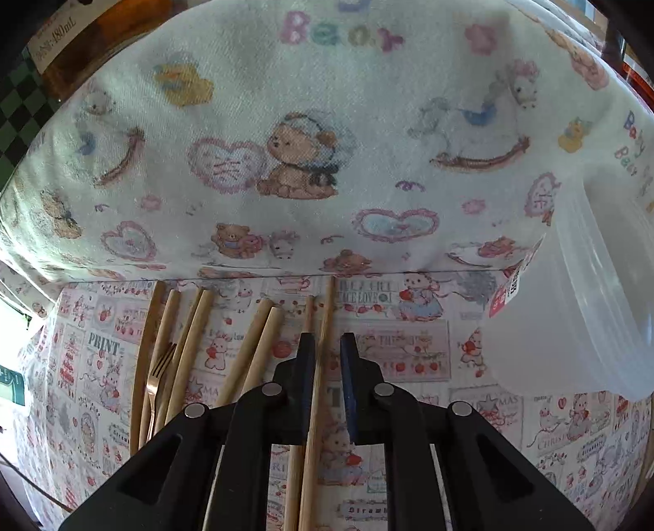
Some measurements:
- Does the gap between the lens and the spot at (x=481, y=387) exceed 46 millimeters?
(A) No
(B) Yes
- (B)
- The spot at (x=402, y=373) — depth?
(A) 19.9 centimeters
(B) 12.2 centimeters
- (B)
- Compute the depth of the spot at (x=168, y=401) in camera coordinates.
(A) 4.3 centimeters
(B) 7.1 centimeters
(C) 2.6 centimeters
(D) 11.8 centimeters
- (D)
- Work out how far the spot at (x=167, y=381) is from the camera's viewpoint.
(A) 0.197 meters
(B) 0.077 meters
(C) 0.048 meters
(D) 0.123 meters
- (D)
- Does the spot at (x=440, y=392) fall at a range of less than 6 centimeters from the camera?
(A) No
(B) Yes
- (A)
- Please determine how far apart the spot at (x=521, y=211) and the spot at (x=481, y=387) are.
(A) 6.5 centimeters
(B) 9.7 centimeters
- (B)
